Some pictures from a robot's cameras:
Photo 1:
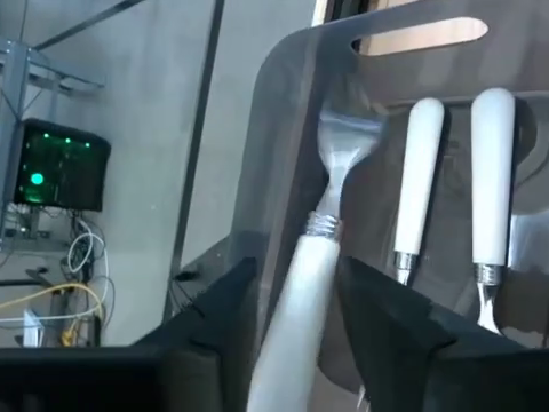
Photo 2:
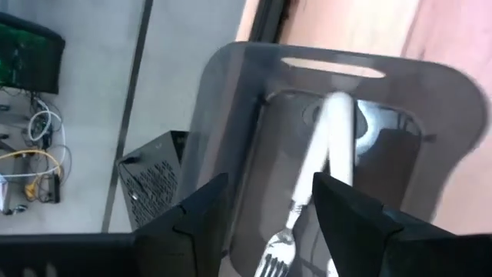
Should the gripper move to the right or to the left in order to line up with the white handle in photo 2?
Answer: right
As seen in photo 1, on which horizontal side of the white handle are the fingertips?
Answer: left
